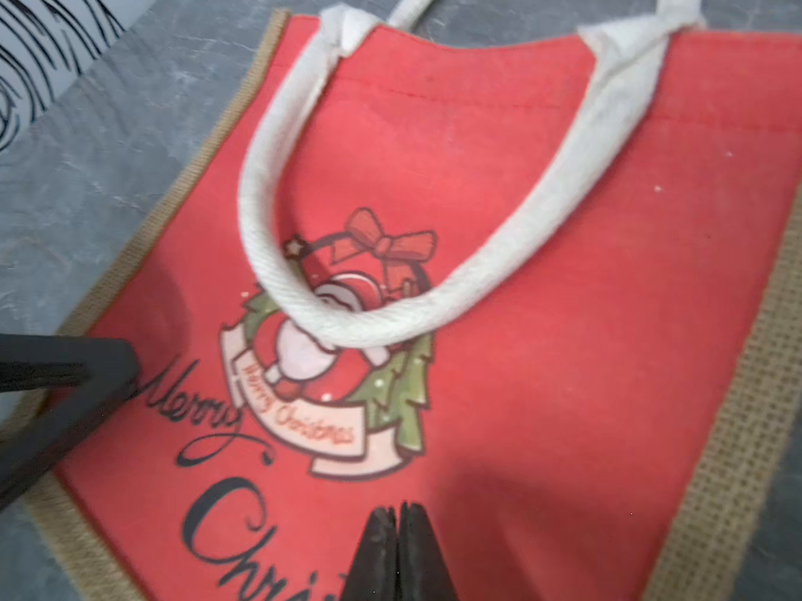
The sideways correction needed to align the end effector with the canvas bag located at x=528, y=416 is 4.0 cm right.
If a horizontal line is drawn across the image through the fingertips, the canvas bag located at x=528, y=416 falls above it.
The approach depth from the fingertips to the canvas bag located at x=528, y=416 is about 3.2 cm.
